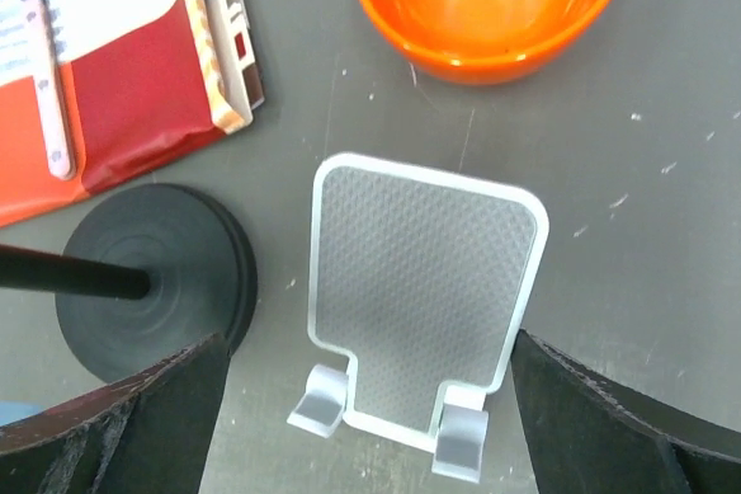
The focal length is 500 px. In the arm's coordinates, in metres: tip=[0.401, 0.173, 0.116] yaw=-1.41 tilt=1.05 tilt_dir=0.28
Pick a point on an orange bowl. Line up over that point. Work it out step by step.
Orange bowl: pixel (475, 26)
Where the gripper would land: (377, 345)
Gap right in the picture: about 0.035 m
Gap up in the picture: about 0.147 m
Picture right, in the arm's axes = (cos(yaw), sin(yaw)) = (cos(-1.41), sin(-1.41)) = (0.160, -0.987)
Picture up, in the arm's axes = (-sin(yaw), cos(yaw)) = (0.987, 0.160)
Move = gap right * picture right + gap up * picture up = 0.035 * (0.160, -0.987) + 0.147 * (0.987, 0.160) = (0.151, -0.011) m
Target = tip + move = (0.401, 0.173) + (0.151, -0.011) = (0.552, 0.162) m
Length of the move = sqrt(0.151^2 + (-0.011)^2) = 0.151 m
Lined up before the move (within 0.02 m)? 0.151 >= 0.02, so no
